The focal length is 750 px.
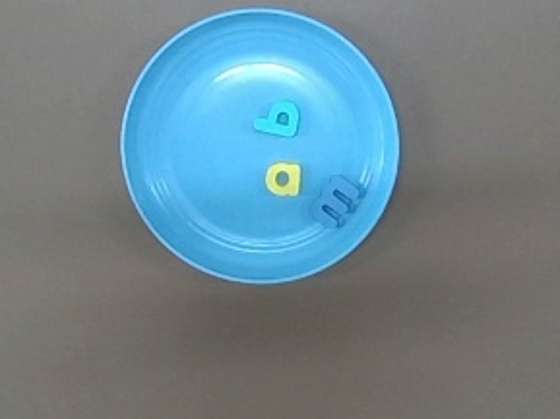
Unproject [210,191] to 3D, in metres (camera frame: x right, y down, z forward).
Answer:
(-0.051, -0.014, 0.557)

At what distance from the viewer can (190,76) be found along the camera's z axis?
0.539m

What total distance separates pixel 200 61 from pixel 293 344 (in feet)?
0.746

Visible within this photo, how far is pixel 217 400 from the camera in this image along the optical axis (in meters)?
0.601

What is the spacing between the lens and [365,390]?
0.595 metres

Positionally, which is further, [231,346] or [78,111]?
[231,346]

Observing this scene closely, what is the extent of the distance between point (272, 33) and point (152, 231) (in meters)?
0.166

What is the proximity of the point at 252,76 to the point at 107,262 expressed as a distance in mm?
181

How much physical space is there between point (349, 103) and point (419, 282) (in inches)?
5.78

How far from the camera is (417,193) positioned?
21.98 inches

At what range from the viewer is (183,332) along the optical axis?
1.935ft

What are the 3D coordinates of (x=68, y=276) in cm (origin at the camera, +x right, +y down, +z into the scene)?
(-16.3, 5.1, 58.3)

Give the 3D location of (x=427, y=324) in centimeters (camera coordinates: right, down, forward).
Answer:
(11.3, 8.8, 58.1)

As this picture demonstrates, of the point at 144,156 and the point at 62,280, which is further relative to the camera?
the point at 62,280

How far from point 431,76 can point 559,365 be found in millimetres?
246

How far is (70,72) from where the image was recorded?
54.8 cm

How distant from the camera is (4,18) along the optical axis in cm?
54.2

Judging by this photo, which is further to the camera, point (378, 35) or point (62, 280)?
point (62, 280)

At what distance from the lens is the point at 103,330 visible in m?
0.592

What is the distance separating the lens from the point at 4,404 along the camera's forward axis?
61.0 cm

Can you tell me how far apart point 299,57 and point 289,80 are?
0.018 metres
